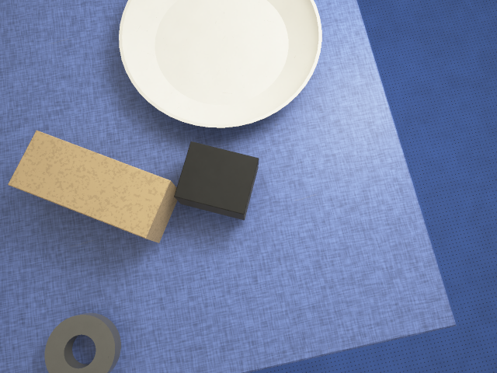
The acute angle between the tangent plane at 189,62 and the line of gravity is 90 deg.
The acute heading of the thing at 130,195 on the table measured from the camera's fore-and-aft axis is 70 deg.
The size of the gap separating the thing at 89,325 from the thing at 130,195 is 9.2 cm.
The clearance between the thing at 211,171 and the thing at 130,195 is 0.4 cm.
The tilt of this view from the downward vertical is 12 deg.
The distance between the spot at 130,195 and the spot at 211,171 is 8.5 cm.
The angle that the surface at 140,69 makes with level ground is 33 deg.
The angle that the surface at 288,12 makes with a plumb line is 61 deg.
